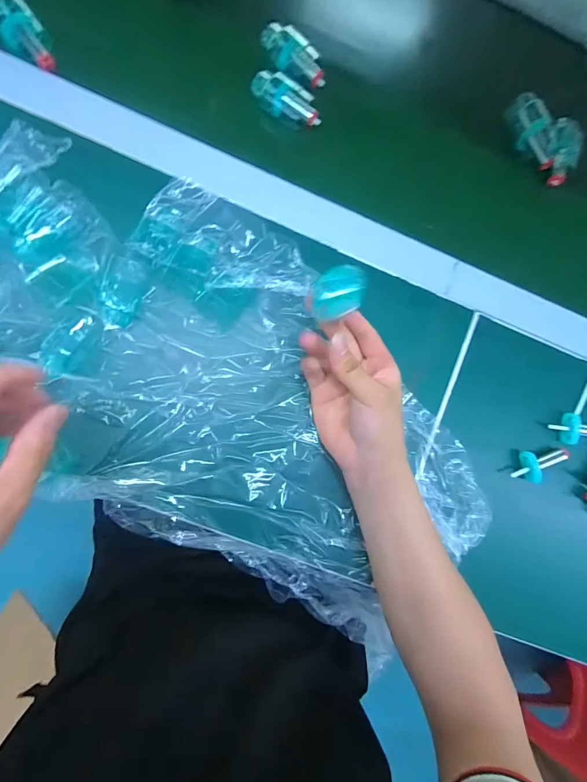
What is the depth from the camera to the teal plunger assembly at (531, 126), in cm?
38.3
